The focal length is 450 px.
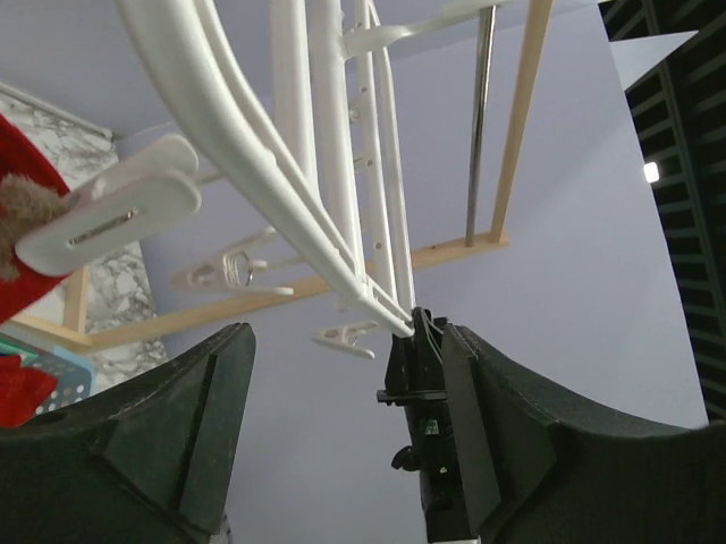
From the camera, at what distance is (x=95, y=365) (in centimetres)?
64.8

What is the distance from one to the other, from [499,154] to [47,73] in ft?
2.389

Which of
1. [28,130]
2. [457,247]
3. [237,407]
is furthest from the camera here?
[28,130]

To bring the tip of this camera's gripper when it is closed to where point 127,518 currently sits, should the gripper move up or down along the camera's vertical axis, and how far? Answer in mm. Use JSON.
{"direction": "down", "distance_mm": 20}

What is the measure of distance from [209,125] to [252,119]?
13mm

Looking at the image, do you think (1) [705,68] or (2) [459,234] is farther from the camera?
(1) [705,68]

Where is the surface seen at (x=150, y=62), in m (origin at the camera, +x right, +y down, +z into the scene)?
(-0.039, -0.039, 0.080)

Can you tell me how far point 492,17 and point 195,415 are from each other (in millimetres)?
283

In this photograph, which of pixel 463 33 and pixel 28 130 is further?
pixel 463 33

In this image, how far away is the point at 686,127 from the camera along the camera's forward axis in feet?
7.476

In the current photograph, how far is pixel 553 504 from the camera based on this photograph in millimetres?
64

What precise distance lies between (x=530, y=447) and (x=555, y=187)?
2.701 ft

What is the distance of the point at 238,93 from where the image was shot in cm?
9.6

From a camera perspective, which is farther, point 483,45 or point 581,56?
point 581,56

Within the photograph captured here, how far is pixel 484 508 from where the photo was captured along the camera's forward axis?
0.096 m

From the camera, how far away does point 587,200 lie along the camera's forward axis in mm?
800

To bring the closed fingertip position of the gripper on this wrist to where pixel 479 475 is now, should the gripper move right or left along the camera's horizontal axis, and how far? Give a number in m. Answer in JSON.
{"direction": "right", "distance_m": 0.032}

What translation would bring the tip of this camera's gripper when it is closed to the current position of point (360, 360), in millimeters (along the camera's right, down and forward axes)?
(-6, 141, 703)

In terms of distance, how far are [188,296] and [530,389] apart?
86.8 cm

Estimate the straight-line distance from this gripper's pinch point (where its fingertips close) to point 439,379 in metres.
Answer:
0.272

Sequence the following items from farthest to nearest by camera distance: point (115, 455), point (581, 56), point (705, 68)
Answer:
point (705, 68), point (581, 56), point (115, 455)

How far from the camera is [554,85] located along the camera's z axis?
0.803 meters

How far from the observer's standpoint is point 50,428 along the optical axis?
0.061 metres

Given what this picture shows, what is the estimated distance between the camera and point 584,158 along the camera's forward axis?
799 mm

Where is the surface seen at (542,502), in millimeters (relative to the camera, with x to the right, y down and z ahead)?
(27, 34, 66)

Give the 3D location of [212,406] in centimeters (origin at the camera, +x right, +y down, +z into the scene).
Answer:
(-3.7, 3.1, 10.7)

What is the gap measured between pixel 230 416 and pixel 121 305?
72.6 centimetres
